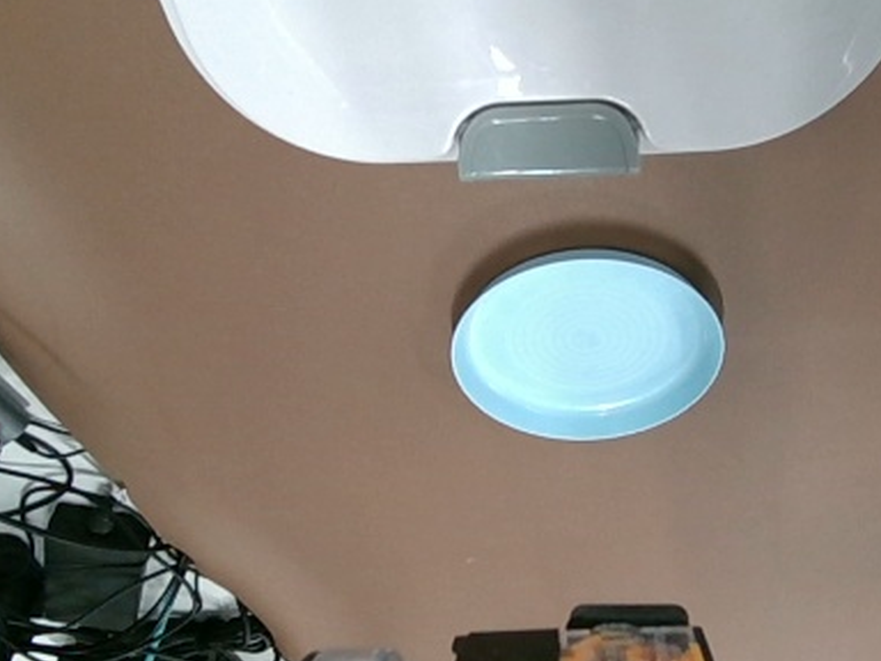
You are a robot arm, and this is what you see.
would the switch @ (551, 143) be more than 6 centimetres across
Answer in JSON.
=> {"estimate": false}
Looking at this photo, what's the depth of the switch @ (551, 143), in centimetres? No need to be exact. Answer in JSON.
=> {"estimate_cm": 31}
